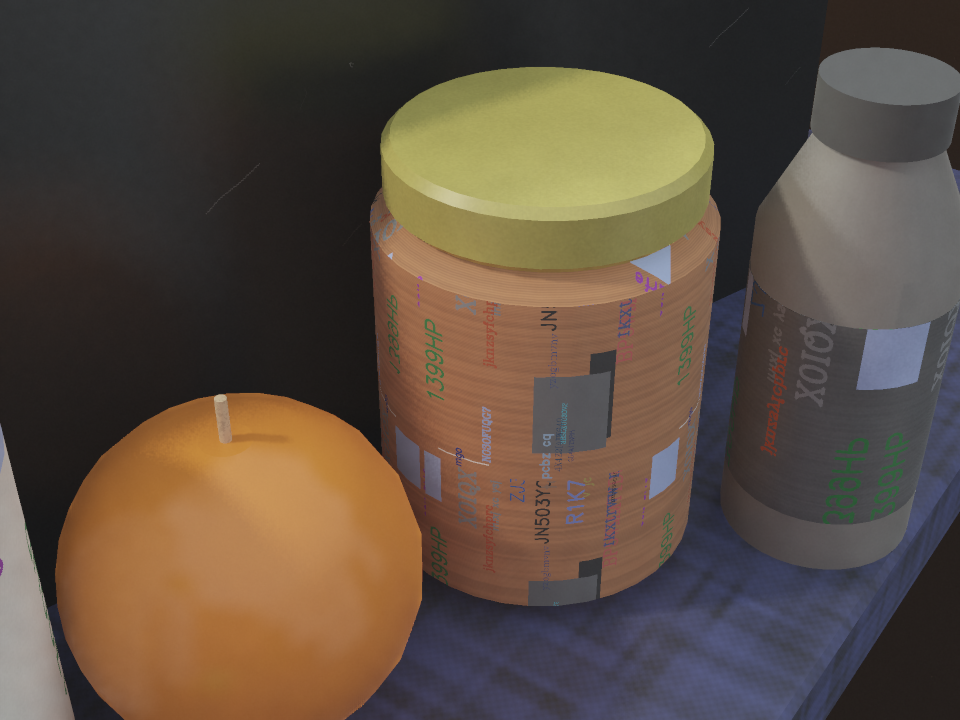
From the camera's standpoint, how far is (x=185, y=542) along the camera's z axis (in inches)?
10.23

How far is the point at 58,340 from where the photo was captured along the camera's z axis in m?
0.302

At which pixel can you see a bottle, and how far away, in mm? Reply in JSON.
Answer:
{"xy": [848, 316], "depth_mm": 303}

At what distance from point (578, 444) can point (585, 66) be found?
0.113 m

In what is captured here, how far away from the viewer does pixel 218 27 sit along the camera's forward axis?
0.952 feet

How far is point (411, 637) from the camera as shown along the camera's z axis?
32.7 cm

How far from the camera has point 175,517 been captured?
26.2cm

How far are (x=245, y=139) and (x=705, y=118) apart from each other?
0.495 ft

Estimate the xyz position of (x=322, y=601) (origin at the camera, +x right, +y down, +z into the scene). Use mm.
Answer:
(-30, 46, 263)

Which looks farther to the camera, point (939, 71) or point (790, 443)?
point (790, 443)

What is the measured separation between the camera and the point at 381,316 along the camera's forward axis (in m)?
0.310

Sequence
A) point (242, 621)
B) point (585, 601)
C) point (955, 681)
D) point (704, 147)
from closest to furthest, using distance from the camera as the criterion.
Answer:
point (242, 621), point (704, 147), point (585, 601), point (955, 681)

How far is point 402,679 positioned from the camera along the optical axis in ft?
1.038

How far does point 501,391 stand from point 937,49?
6.854 ft

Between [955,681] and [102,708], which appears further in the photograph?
[955,681]

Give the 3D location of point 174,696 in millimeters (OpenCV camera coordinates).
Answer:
(-58, 64, 264)

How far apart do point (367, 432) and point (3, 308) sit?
11.4cm

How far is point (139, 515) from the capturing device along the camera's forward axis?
265 mm
